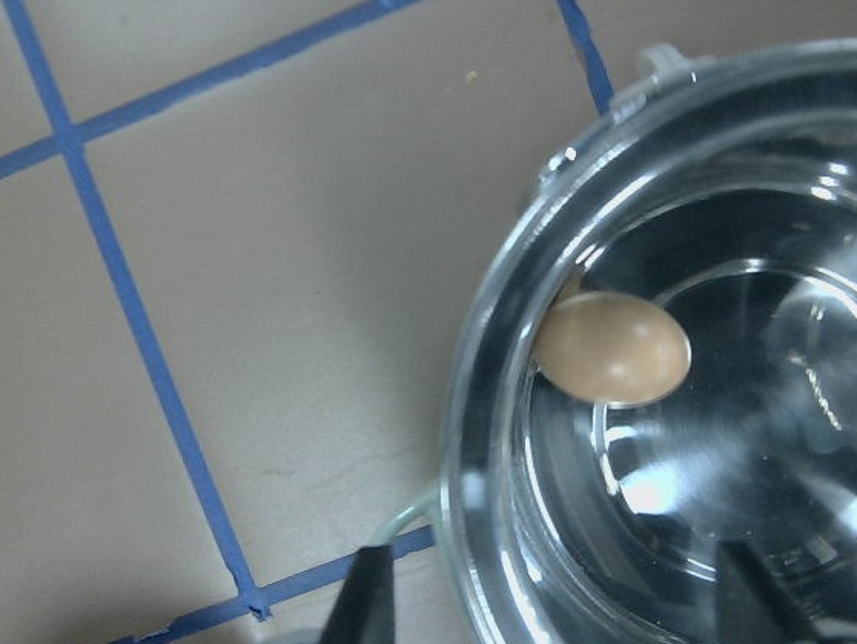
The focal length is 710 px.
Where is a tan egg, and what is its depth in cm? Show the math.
Location: (608, 348)
Edges: (607, 401), (617, 294)
Apparent size = √((617 − 607)² + (401 − 294)²) = 107 px
Physical size ≈ 4.1 cm
Distance = focal length × physical size ÷ apparent size = 710 × 4.1 ÷ 107 = 27.2 cm
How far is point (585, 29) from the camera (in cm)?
32.6
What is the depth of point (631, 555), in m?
0.288
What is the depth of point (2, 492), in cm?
34.3
